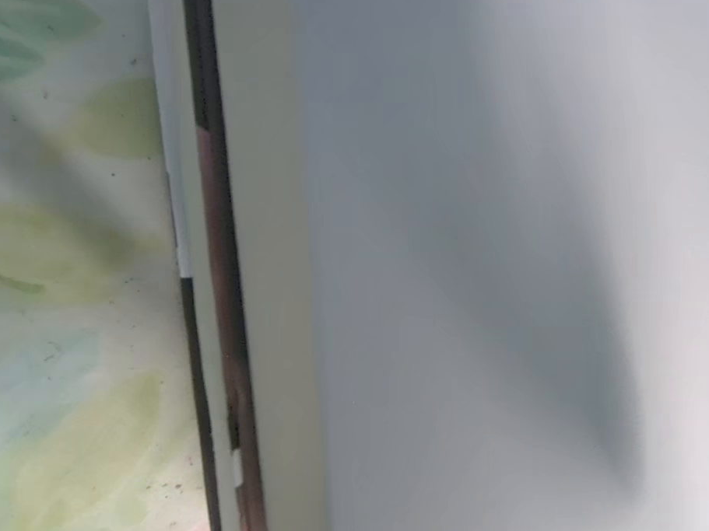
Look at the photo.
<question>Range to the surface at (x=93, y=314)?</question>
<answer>0.154 meters.</answer>
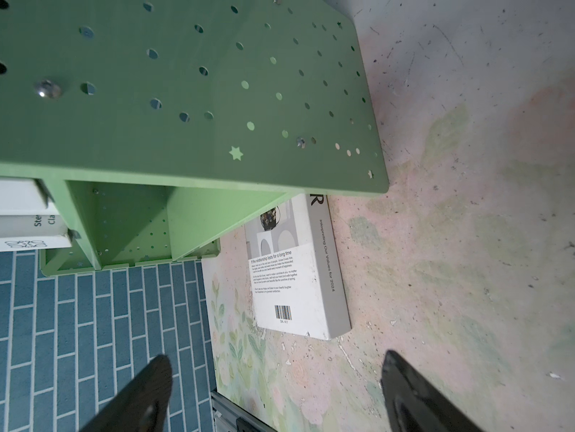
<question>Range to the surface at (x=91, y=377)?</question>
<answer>0.583 meters.</answer>
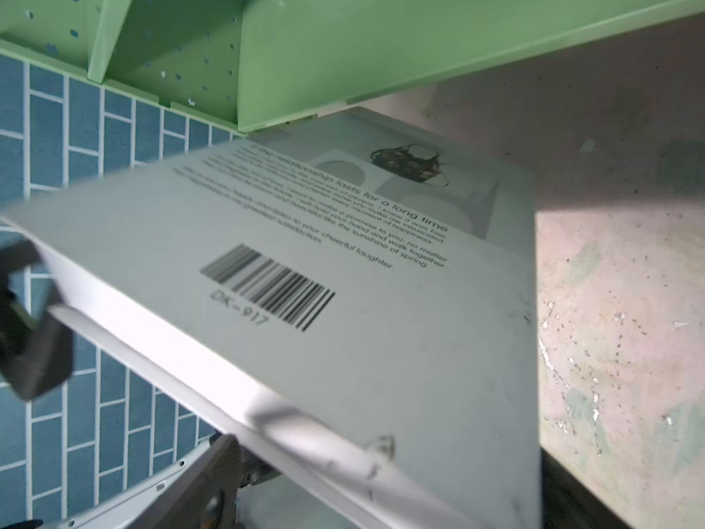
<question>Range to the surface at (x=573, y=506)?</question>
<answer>0.060 meters.</answer>
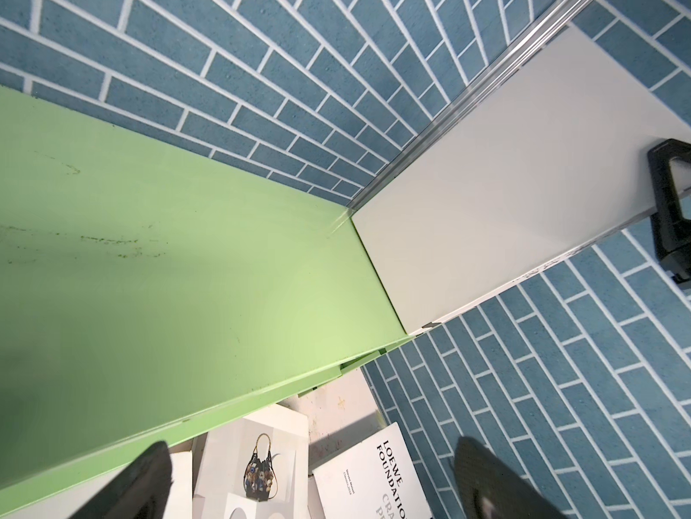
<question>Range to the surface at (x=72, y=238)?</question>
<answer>0.139 meters.</answer>
